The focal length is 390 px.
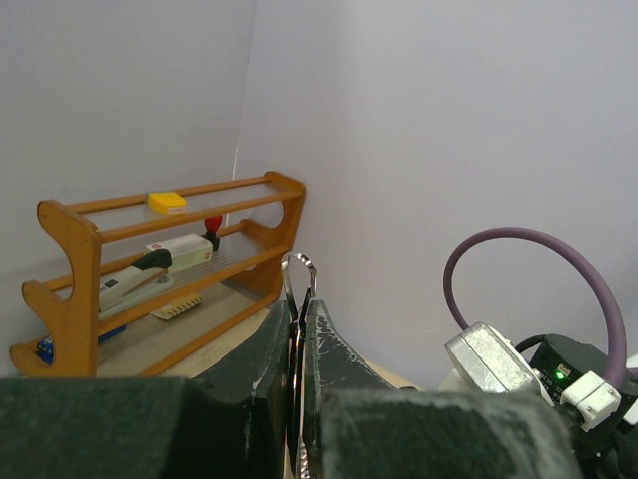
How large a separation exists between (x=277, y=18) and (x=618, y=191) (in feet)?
2.275

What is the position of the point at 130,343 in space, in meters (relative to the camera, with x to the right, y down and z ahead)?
(-0.346, 0.192, 0.714)

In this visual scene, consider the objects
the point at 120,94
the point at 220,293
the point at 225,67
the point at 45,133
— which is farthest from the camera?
the point at 220,293

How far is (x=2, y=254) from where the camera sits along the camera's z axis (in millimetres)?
554

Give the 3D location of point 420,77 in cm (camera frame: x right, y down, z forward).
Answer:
(18.2, -28.7, 69.2)

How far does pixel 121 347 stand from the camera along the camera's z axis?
0.699m

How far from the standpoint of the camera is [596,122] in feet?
1.927

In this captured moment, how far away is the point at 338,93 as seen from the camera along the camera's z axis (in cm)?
77.0

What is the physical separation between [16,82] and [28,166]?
109 mm

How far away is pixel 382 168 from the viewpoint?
0.764 m

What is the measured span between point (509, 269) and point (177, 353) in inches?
24.24

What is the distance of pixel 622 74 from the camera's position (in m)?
0.560

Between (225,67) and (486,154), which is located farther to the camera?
(225,67)

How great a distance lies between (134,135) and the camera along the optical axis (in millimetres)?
669

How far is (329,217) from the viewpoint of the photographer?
0.844 meters

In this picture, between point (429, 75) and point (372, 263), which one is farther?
point (372, 263)

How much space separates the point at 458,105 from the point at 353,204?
0.889ft

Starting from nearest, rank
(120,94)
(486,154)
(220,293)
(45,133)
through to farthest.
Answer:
1. (45,133)
2. (120,94)
3. (486,154)
4. (220,293)

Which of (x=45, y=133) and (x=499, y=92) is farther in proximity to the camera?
(x=499, y=92)

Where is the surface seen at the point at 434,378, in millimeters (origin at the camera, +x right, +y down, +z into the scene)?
(244, 291, 811)

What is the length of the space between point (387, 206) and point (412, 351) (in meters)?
0.314

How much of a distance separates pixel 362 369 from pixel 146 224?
49.9cm

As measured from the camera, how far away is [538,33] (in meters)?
0.596
